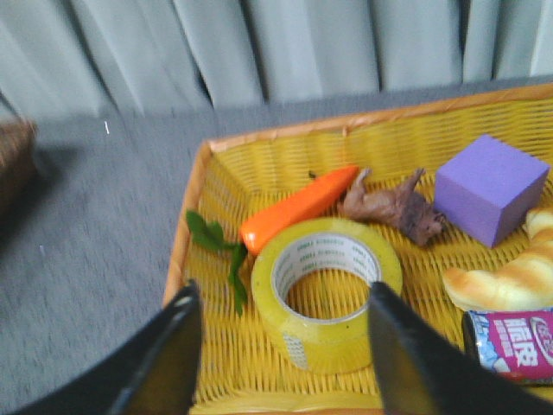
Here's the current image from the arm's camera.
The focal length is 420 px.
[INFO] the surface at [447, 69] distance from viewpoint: 53.4 centimeters.
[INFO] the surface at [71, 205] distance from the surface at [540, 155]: 51.4 centimeters.
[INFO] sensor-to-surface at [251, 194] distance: 45.1 centimeters.
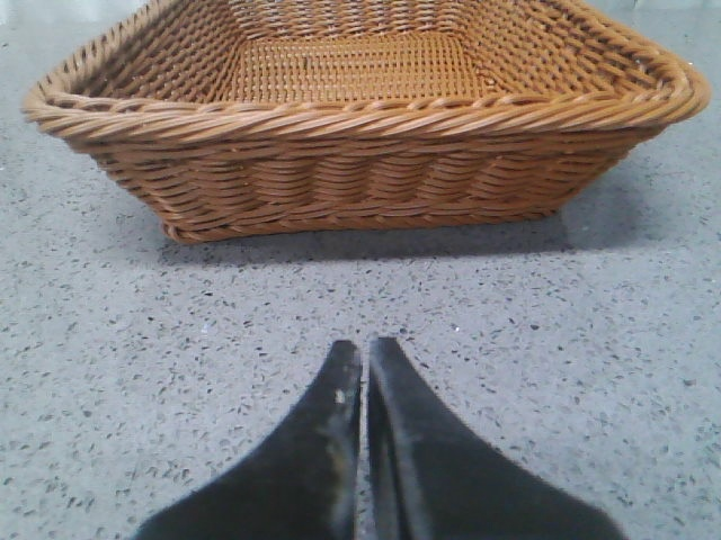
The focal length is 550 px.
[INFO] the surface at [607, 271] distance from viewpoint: 21.5 centimeters.
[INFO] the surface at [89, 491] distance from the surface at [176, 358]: 4.7 centimeters.
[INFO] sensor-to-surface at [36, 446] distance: 15.6 centimeters.
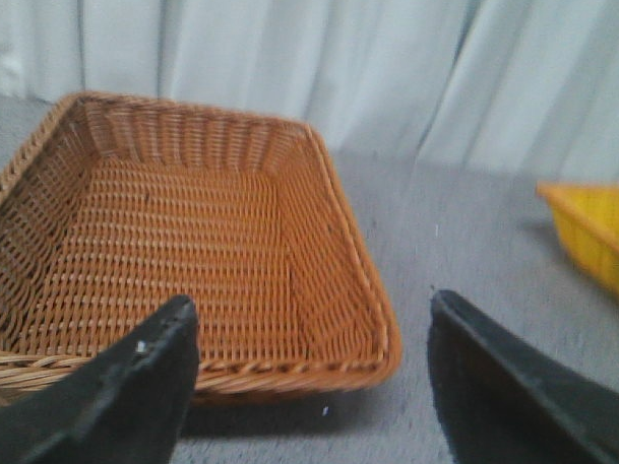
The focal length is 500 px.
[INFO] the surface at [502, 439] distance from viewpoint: 8.1 centimeters.
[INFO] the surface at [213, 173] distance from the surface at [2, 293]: 23.7 centimeters.
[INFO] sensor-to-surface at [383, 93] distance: 60.1 centimeters.
